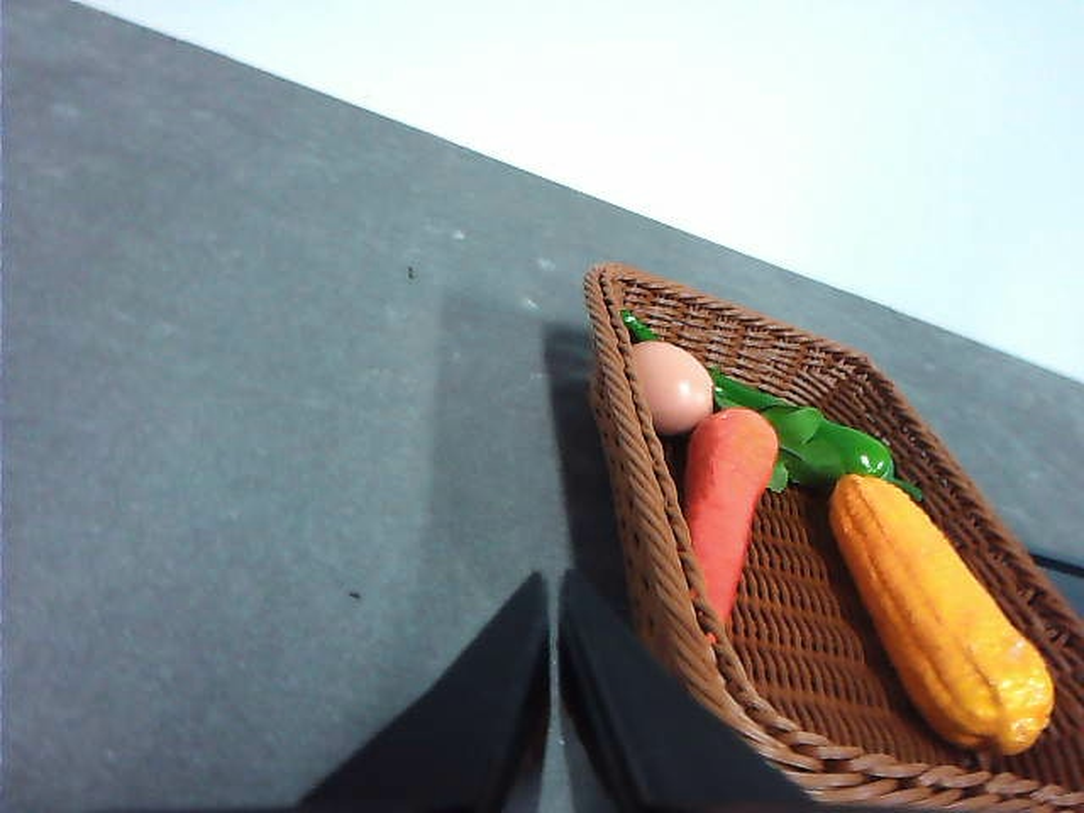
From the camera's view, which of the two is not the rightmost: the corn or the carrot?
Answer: the carrot
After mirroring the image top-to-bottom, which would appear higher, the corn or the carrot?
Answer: the corn
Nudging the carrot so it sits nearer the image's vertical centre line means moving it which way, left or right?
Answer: left
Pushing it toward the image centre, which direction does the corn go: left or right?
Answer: left
